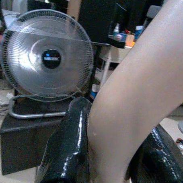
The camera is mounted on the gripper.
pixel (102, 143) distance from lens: 0.061 meters.
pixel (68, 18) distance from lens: 0.798 meters.
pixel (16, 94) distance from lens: 1.050 meters.
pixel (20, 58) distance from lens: 0.758 meters.
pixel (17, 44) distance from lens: 0.744 meters.
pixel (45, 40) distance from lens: 0.776 meters.
